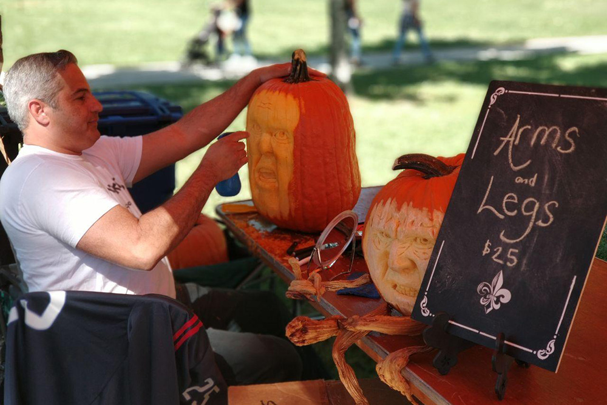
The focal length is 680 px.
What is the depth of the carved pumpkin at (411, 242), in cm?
159.7
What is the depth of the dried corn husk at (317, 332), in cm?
158.2
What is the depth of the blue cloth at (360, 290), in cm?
181.1
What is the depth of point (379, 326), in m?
1.555
